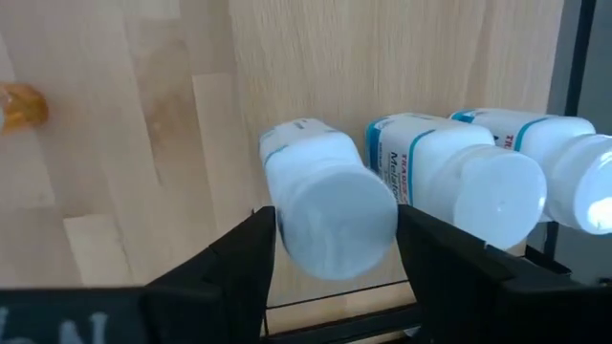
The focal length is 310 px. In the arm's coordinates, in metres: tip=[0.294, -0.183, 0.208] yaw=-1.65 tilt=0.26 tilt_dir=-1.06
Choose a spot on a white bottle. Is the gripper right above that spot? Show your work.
White bottle: at (330, 206)
Where the gripper would land: (334, 226)
Error right in the picture ≈ -0.005 m
Error up in the picture ≈ 0.011 m
Picture right, in the arm's axes = (cos(yaw), sin(yaw)) = (cos(-1.65), sin(-1.65)) = (-0.079, -0.997)
Picture up, in the arm's axes = (-sin(yaw), cos(yaw)) = (0.997, -0.079)
Move = error right · picture right + error up · picture up = -0.005 · (-0.079, -0.997) + 0.011 · (0.997, -0.079) = (0.011, 0.004) m
Target = tip + move = (0.294, -0.183) + (0.011, 0.004) = (0.305, -0.179) m
Length of the move = √(0.011² + 0.004²) = 0.012 m
Lined up (within 0.02 m)? 0.012 < 0.02, so yes
